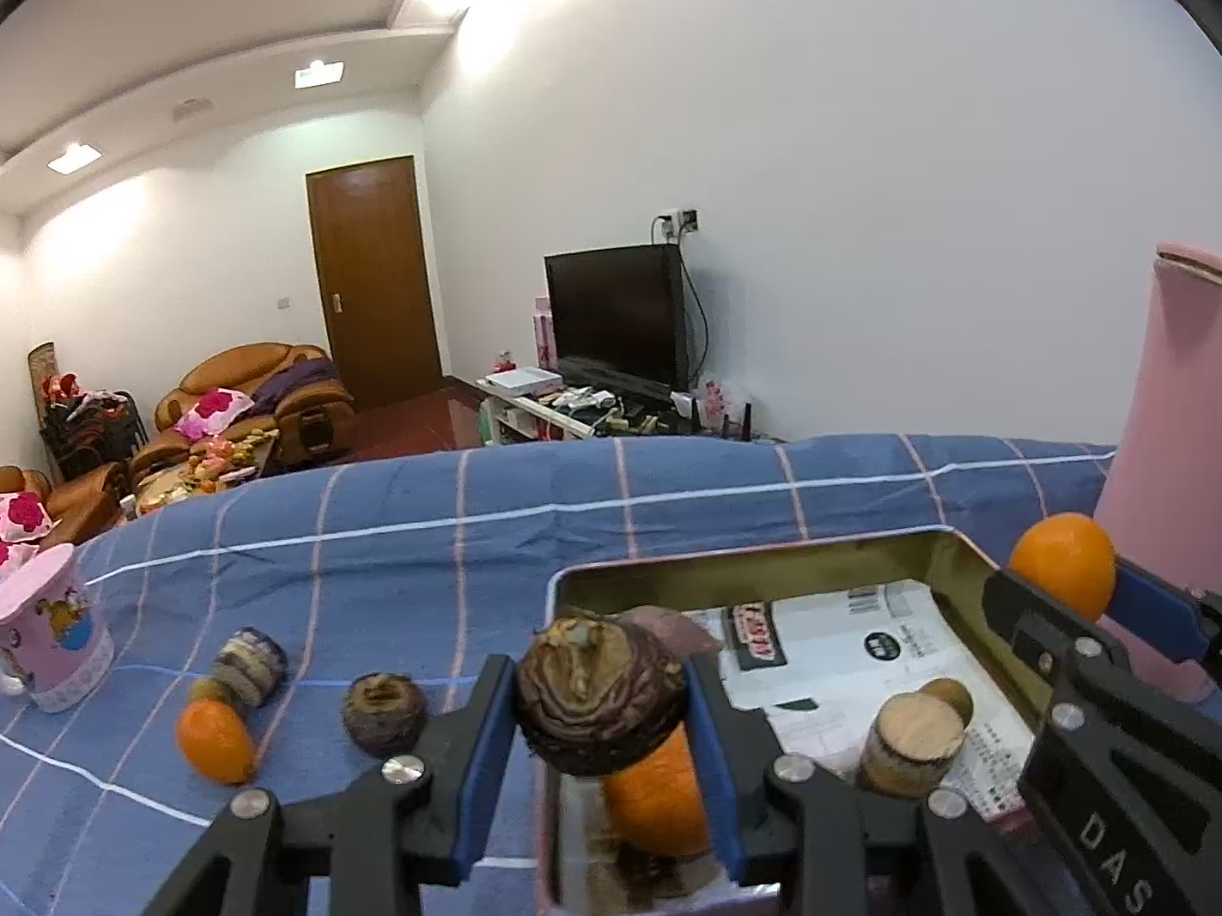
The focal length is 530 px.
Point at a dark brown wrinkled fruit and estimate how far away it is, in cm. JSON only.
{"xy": [600, 698], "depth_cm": 10.1}
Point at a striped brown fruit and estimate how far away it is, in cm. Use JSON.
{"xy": [250, 668], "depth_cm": 20.9}
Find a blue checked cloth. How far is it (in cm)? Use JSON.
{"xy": [441, 543], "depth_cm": 27.1}
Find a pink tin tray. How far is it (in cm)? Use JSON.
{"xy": [750, 556], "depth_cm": 22.4}
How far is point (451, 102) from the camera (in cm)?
255.4
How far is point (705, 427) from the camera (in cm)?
137.4
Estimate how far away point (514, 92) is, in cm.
191.0
